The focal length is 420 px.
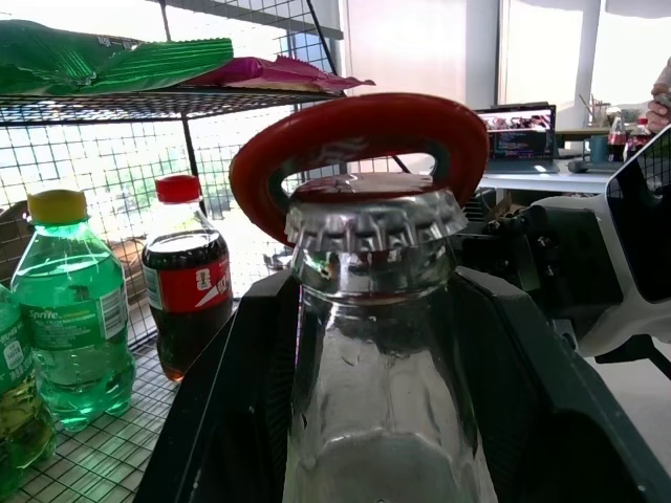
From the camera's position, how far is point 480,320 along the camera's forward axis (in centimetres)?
7.9

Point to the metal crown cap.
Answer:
(372, 222)

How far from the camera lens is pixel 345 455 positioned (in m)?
0.09

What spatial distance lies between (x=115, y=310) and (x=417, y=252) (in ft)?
0.84

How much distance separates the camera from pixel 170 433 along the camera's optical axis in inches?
2.40

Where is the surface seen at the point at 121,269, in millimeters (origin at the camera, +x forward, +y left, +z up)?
(283, 149, -12)

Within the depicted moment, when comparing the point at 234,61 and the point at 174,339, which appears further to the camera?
the point at 174,339

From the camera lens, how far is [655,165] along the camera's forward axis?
128 mm

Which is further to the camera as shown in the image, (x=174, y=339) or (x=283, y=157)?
(x=174, y=339)

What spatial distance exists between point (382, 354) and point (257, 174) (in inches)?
1.71

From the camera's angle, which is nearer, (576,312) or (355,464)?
(355,464)

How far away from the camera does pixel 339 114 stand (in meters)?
0.07

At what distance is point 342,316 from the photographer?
0.276 ft

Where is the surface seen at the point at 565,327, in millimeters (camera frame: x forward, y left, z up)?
(137, -76, -25)

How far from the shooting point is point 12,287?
9.73 inches

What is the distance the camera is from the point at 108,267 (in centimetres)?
26.9

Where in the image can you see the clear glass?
[376, 356]

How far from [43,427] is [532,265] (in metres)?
0.28
